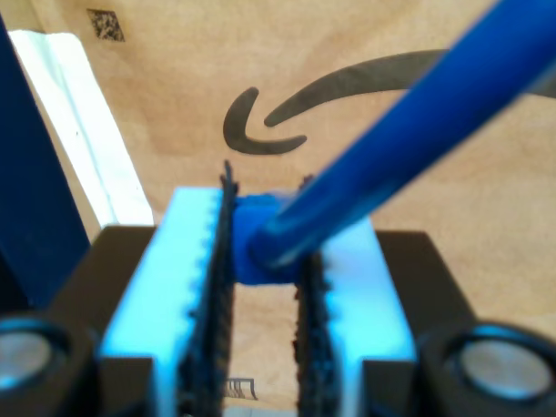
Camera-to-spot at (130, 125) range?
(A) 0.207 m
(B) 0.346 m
(B)
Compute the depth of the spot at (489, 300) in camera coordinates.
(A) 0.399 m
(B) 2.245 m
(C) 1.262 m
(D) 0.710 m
(A)
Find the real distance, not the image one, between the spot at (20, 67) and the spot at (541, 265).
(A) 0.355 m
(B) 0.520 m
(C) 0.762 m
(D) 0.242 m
(A)
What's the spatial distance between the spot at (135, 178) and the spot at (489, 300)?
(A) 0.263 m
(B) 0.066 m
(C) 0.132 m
(A)
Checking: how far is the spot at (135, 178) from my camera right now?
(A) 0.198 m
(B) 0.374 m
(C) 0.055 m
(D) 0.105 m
(B)
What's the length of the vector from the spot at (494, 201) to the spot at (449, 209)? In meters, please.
0.027 m
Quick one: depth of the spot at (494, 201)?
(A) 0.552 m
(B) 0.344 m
(B)
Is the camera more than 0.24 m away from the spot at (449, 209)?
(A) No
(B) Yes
(B)
